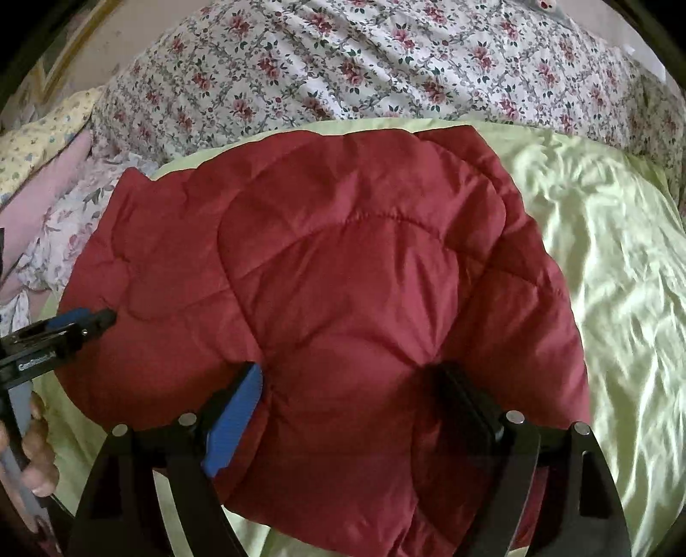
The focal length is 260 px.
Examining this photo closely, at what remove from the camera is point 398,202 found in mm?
137

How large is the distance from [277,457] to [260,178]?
0.18m

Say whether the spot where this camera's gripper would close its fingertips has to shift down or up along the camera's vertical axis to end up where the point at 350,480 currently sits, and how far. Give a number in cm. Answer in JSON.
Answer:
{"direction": "down", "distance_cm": 3.2}

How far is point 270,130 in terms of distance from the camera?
16.55 inches

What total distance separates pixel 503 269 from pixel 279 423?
0.415ft

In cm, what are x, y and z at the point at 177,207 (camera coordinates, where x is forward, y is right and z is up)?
(19.8, -15.8, 8.0)

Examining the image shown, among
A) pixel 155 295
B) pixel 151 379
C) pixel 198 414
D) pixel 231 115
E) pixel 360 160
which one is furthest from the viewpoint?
pixel 231 115

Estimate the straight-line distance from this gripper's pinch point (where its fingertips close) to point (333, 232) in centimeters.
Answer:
6.8

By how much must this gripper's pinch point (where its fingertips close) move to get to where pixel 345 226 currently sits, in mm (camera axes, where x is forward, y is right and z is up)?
(2, -3, 70)

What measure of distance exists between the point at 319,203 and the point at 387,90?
376 mm

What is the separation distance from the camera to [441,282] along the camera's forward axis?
0.12 m

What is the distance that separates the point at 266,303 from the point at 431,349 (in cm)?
7.5

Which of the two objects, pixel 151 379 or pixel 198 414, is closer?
pixel 198 414

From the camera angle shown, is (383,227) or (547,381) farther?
(383,227)

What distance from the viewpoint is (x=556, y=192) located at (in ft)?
0.81

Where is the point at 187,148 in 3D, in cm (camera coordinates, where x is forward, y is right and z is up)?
(44.9, -36.5, 32.8)

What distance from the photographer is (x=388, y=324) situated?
10.6 centimetres

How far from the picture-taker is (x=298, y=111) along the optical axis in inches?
15.60

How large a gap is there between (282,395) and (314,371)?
0.057 ft

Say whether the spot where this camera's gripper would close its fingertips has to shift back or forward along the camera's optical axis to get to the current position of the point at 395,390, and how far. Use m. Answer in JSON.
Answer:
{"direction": "back", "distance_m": 0.032}

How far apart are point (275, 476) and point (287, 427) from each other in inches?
0.85

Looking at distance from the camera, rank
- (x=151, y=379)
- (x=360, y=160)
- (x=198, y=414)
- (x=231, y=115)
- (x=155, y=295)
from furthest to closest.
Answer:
(x=231, y=115), (x=360, y=160), (x=155, y=295), (x=151, y=379), (x=198, y=414)

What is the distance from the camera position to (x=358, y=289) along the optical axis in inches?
4.45

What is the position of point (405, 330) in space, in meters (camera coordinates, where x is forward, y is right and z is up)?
(0.106, 0.024, -0.016)

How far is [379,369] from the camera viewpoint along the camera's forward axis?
3.95 inches

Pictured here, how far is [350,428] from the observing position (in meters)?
0.09

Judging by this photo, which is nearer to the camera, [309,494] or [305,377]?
[309,494]
